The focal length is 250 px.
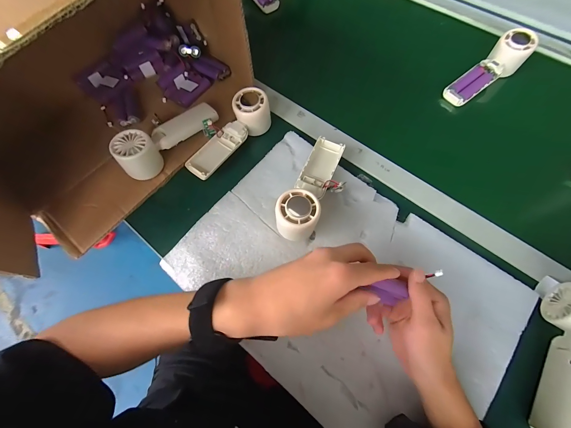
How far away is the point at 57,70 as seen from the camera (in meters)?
0.453

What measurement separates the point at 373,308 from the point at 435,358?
68 millimetres

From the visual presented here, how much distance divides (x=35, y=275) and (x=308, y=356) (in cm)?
36.8

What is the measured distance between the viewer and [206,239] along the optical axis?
0.360 m

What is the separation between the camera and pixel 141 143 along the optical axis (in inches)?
14.20

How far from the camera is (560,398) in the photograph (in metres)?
0.256

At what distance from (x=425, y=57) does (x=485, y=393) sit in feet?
2.578

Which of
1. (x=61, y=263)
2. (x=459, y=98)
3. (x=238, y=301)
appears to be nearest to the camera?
(x=238, y=301)

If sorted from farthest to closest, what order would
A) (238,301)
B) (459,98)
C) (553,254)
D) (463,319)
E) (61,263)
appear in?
(61,263) → (553,254) → (459,98) → (463,319) → (238,301)

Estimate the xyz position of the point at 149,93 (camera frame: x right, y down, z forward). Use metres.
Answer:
(-0.255, -0.226, 0.475)

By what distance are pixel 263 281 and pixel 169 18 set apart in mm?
543

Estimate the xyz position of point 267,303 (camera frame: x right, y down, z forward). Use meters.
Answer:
(-0.015, 0.071, 0.202)

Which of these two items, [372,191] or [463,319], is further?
[372,191]

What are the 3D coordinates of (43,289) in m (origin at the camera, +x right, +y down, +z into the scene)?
(-1.024, 0.320, 1.072)

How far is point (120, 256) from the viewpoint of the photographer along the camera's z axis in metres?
1.165

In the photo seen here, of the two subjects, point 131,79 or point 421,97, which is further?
point 421,97

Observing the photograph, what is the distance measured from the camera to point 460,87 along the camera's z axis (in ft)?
1.452

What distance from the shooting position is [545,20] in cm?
52.0

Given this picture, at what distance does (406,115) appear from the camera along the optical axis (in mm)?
796

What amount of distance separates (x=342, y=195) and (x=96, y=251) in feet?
3.930

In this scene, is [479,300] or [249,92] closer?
[479,300]

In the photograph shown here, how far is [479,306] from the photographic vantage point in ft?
1.016

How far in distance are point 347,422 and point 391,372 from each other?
0.071 m
